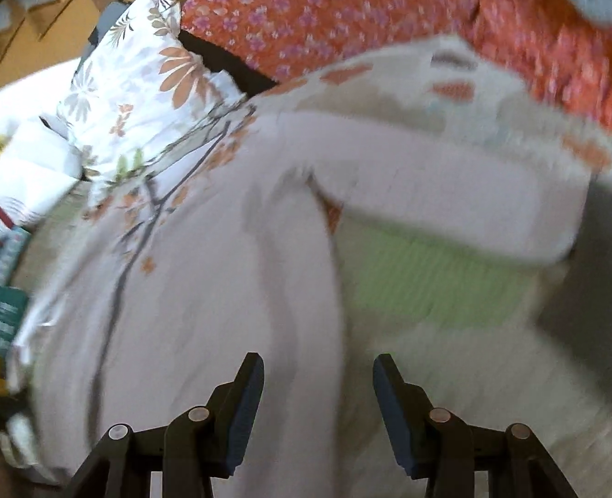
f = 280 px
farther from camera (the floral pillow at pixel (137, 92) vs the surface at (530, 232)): the floral pillow at pixel (137, 92)
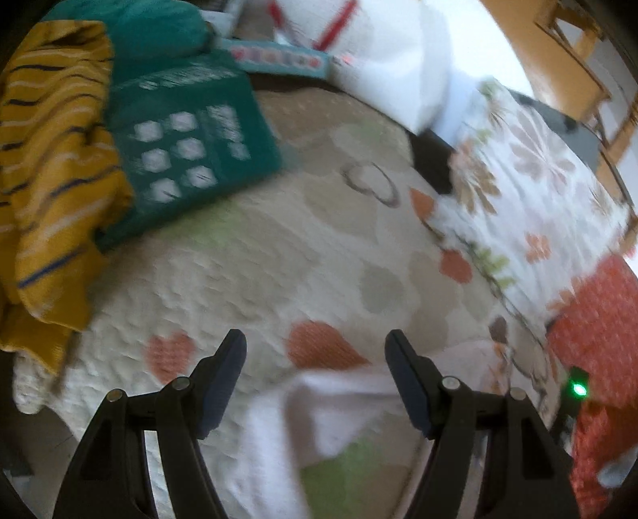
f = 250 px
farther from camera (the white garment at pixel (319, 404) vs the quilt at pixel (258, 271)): the quilt
